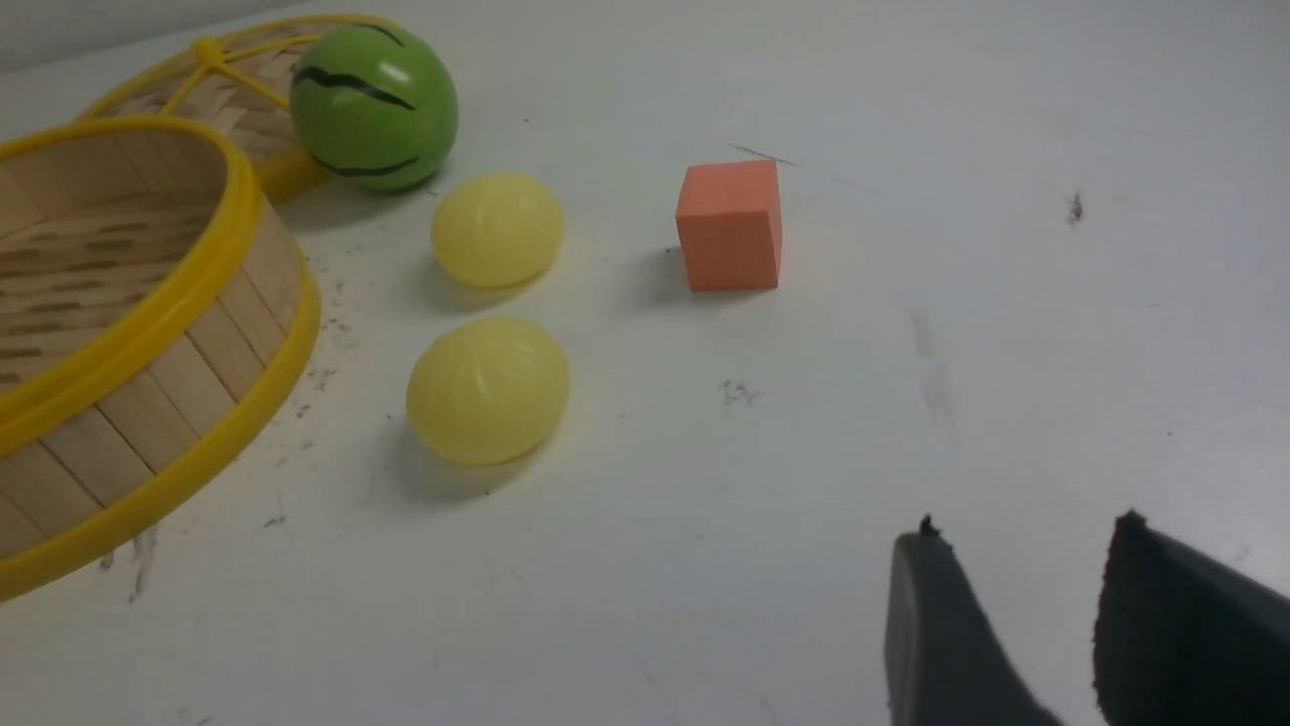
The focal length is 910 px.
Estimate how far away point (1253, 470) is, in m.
0.25
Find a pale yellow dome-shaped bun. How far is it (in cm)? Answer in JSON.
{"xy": [490, 374], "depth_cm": 29.0}
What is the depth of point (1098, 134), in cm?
38.1
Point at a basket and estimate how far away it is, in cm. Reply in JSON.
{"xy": [158, 293], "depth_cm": 30.4}
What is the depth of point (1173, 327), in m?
0.30
